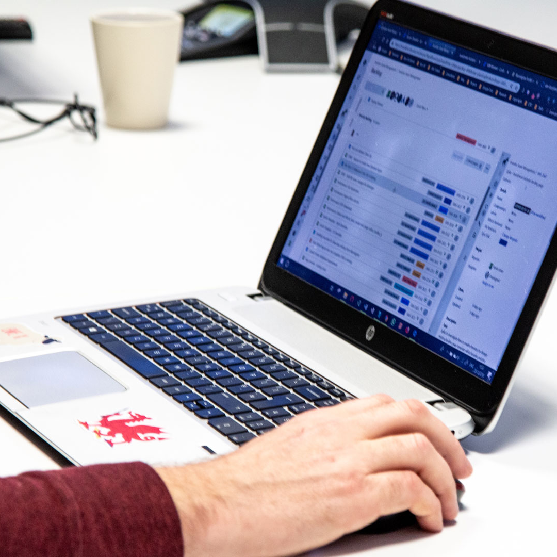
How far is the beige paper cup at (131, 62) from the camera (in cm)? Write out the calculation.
Opposite edges: (137, 9), (137, 129)
True size ≈ 18.0 cm
Size in pixels = 129 − 9 = 120 px
Focal length ≈ 990 px
Depth = focal length × true size / size in pixels = 990 × 18.0 / 120 = 148.5 cm
